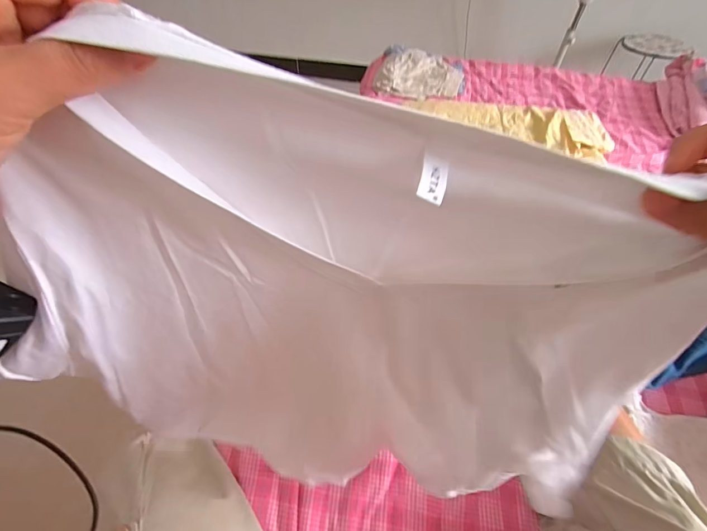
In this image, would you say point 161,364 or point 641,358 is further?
point 161,364

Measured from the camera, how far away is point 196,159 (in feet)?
0.574

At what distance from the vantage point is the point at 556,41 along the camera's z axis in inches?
70.39

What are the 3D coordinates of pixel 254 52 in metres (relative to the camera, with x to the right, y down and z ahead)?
(-0.668, -1.435, 2.516)

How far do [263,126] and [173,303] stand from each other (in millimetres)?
128

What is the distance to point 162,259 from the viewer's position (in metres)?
0.205

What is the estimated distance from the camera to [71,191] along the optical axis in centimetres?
17.7

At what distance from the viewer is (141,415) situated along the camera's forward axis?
0.961ft

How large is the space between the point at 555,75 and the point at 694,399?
1.136 meters

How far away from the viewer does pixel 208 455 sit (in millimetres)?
572

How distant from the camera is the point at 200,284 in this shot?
21.7 cm

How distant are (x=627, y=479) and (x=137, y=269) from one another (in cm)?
60.1

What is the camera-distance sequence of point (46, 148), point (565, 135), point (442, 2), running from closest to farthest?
point (46, 148) → point (565, 135) → point (442, 2)

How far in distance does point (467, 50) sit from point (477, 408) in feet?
7.499

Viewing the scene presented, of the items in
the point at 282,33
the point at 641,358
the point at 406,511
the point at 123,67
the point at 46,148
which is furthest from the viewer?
the point at 282,33

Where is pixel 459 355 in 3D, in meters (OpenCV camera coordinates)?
(0.077, 0.065, 0.271)

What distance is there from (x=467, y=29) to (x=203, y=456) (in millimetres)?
2321

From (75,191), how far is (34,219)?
0.024 m

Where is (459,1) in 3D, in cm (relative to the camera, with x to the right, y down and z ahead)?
(56.2, -140.2, 198.5)

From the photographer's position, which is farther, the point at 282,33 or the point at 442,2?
the point at 282,33

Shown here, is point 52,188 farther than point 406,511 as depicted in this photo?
No

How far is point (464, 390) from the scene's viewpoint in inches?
11.67

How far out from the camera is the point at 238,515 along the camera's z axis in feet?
1.674
